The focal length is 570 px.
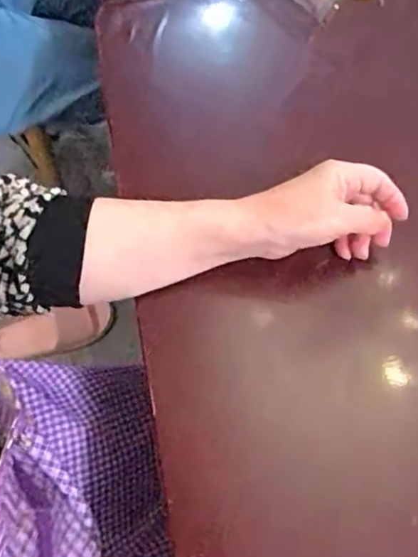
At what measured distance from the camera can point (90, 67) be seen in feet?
3.093

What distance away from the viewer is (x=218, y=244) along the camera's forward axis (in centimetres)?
41.2

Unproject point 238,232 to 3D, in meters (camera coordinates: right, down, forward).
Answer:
(0.024, -0.036, 0.407)

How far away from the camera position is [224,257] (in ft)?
1.401

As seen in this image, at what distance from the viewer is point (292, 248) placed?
424 mm

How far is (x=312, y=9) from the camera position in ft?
1.907

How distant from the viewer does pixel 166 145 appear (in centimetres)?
100.3

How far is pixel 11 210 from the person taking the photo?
1.329 feet

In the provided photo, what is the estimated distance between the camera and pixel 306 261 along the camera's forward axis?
1.581 ft

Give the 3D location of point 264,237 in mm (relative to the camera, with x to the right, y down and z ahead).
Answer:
(42, -32, 407)

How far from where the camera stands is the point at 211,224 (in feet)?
1.346
